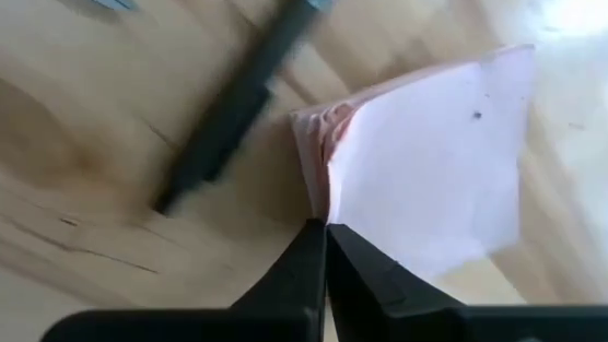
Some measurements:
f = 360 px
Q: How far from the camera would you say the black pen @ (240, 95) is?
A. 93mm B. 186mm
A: A
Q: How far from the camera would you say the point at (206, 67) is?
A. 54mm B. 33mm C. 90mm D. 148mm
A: C
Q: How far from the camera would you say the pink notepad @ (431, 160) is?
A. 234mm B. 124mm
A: B
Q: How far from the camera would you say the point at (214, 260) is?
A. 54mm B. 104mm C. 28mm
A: B
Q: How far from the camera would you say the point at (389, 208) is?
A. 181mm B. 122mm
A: B
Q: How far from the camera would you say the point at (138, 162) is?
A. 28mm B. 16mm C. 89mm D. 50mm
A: C
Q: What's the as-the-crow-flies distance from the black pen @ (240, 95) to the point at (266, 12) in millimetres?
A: 22mm
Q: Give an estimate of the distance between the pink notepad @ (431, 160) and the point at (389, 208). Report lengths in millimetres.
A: 22mm
